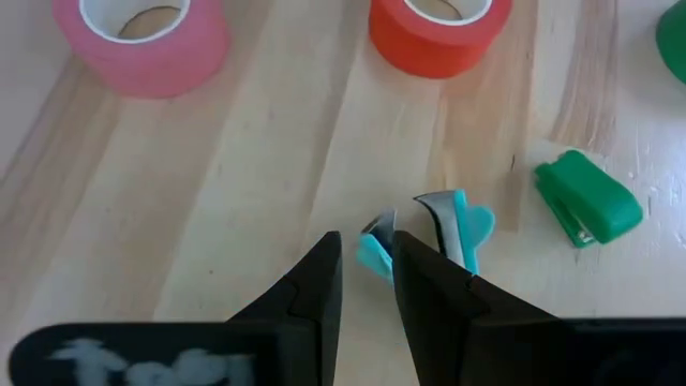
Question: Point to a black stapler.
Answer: I don't see the black stapler anywhere in the frame.

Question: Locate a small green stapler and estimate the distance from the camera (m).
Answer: <588, 197>, 0.133 meters

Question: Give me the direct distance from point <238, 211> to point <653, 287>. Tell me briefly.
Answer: Roughly 0.170 meters.

